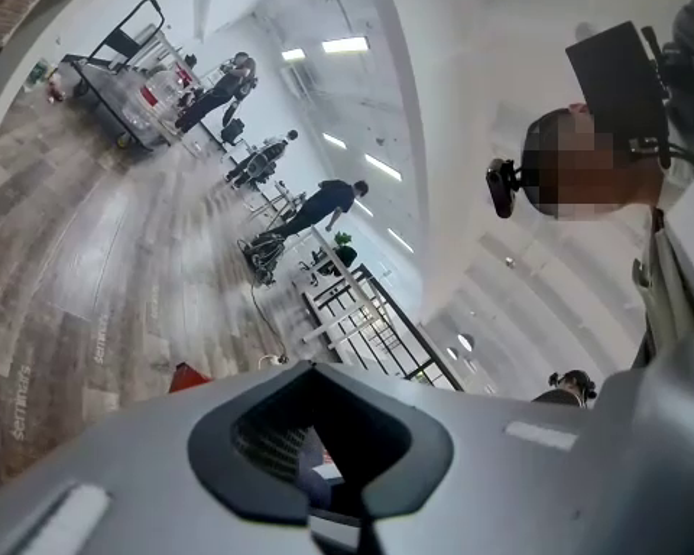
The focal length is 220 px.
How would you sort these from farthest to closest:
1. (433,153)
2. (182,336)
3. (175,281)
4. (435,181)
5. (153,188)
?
(435,181) → (433,153) → (153,188) → (175,281) → (182,336)

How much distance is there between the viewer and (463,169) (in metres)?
2.610

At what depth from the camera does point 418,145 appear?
2.087 meters

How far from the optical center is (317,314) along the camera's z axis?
2975 mm

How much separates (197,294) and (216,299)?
0.152 m

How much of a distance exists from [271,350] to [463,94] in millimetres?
2975

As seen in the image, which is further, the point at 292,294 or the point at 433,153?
the point at 292,294

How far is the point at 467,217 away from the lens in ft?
11.783

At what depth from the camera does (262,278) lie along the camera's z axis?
2.022 meters

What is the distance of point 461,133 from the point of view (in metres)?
2.135

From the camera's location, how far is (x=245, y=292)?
1.571 metres

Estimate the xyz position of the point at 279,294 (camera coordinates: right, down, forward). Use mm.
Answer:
(-741, 192, 2341)

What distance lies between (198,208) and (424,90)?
2.315m

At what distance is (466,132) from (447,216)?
4.293 feet

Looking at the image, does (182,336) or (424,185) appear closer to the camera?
(182,336)

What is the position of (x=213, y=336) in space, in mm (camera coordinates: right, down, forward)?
(-651, 305, 944)

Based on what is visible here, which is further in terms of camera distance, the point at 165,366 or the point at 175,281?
the point at 175,281

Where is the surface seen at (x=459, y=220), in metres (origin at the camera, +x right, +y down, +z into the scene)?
(1.919, -0.932, 3.518)

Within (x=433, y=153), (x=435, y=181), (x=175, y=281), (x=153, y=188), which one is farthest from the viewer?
(x=435, y=181)

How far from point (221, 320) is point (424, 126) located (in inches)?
93.55

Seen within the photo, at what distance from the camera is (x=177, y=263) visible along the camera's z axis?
0.965 m

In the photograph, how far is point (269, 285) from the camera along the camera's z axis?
219.8cm

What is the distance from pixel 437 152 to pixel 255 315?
97.25 inches
